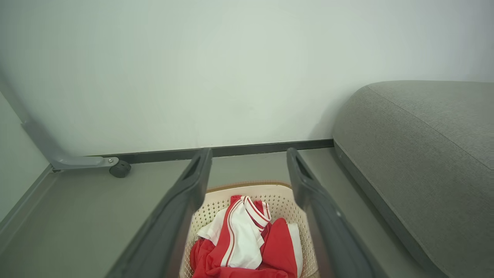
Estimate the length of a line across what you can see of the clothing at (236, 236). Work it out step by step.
Actual size ~ 23.8 cm
Opposite edges: (199, 236), (299, 236)
Size in pixels = 299 - 199 = 100 px
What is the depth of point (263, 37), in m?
0.509
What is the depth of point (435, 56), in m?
0.616
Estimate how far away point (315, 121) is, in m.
0.728
